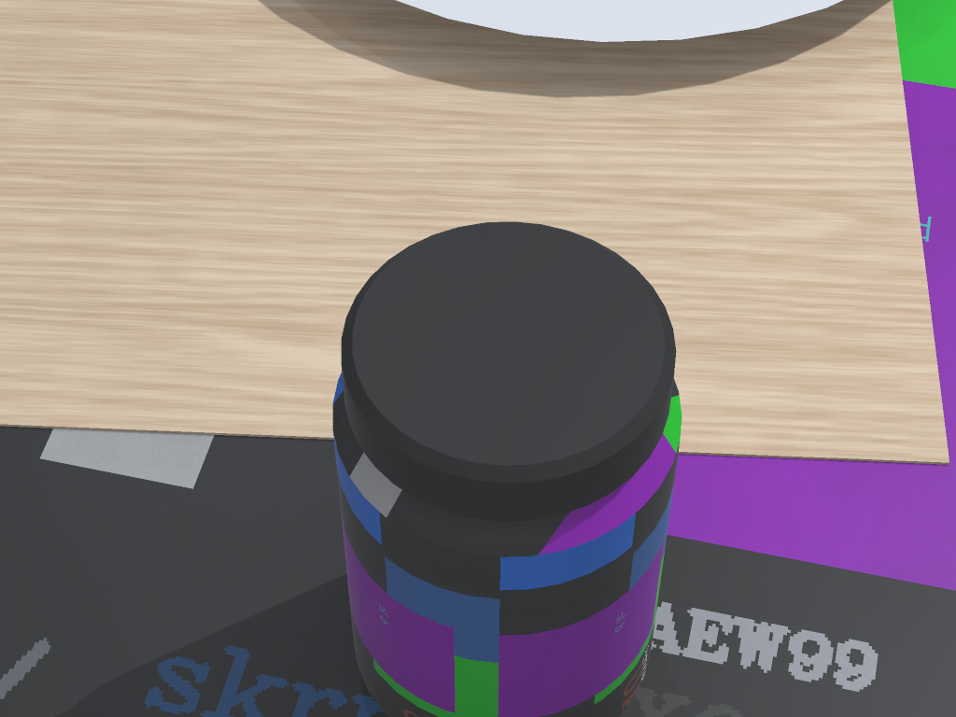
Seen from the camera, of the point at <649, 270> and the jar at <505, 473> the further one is the point at <649, 270>.
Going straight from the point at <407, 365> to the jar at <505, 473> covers 2.7 centimeters.
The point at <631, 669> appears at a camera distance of 37.8 centimeters.
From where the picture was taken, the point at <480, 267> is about 33.6 centimeters away.
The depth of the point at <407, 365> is 32.3 centimeters.
